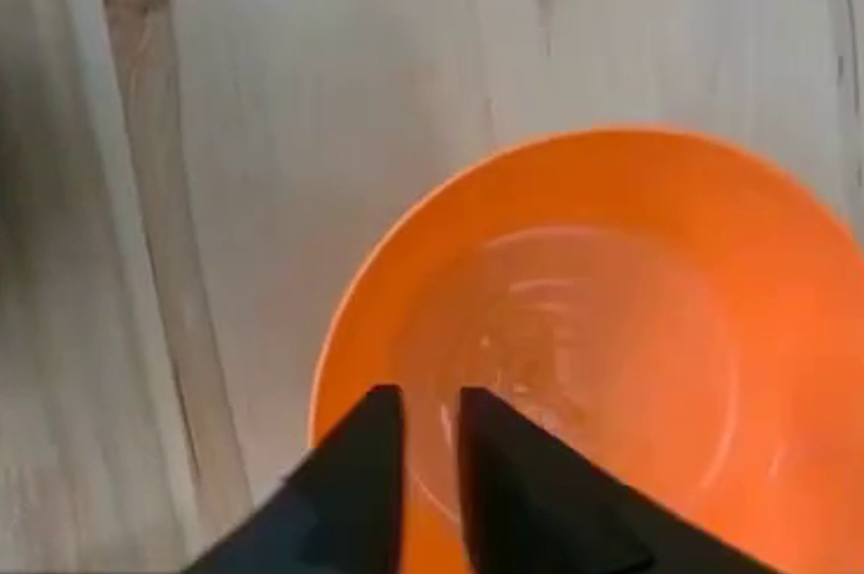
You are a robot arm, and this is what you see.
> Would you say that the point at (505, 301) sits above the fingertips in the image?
Yes.
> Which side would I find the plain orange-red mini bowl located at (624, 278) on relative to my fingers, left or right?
Right.
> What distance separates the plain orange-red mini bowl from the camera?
7.6 inches.
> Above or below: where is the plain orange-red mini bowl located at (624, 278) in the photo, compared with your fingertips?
Above.
